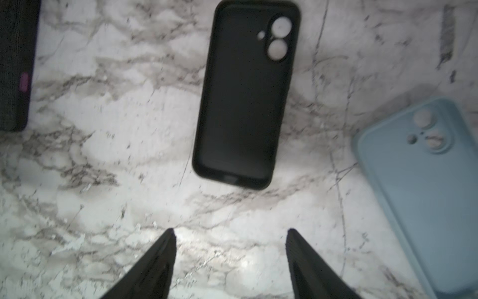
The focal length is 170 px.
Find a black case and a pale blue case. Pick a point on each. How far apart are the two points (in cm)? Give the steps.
Black case: pixel (245, 104), depth ≈ 14.9 cm
Pale blue case: pixel (423, 193), depth ≈ 13.6 cm
Difference in the image plane ≈ 16.1 cm
Depth difference = 14.9 − 13.6 = 1.3 cm
Distance = √(difference in the image plane² + depth difference²) = √(16.1² + 1.3²) = 16.2 cm
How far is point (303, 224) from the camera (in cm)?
15.0
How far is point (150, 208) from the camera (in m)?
0.168
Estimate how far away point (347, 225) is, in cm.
14.5
